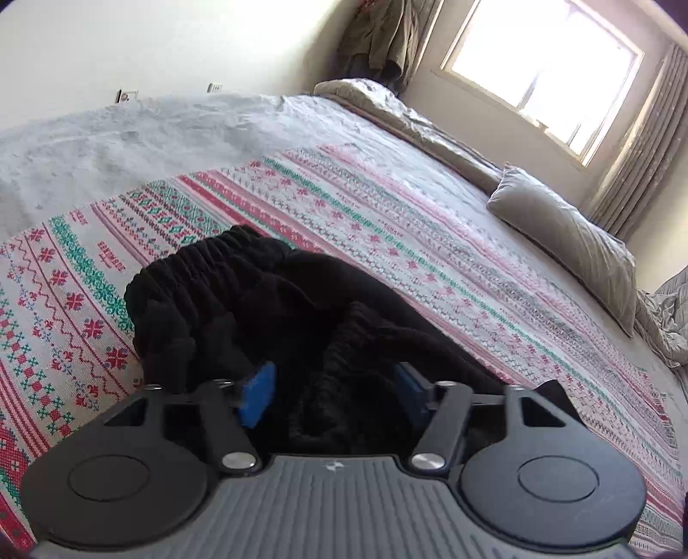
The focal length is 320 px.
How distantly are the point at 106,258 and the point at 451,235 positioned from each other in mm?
459

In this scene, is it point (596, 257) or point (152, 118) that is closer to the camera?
point (152, 118)

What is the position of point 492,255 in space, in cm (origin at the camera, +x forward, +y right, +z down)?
(50.2, 27.2, -7.2)

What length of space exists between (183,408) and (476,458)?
7.7 centimetres

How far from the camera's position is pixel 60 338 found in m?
0.139

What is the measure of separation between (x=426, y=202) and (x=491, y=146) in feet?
6.383

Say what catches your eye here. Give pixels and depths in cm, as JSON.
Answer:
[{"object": "elastic waistband", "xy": [206, 267], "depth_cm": 17.2}]

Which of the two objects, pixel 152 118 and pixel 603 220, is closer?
pixel 152 118

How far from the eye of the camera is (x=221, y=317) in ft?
0.526

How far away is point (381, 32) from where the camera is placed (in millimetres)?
1441

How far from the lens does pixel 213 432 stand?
0.070 meters

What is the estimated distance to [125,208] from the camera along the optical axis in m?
0.235

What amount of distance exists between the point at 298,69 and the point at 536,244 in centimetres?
159.6

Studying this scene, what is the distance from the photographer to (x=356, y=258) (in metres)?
0.322

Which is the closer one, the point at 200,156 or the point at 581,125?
the point at 200,156

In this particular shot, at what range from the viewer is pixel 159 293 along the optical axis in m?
0.144

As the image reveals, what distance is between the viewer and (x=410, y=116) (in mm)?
1113

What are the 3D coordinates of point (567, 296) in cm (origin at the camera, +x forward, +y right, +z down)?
(55.6, 50.0, 0.0)
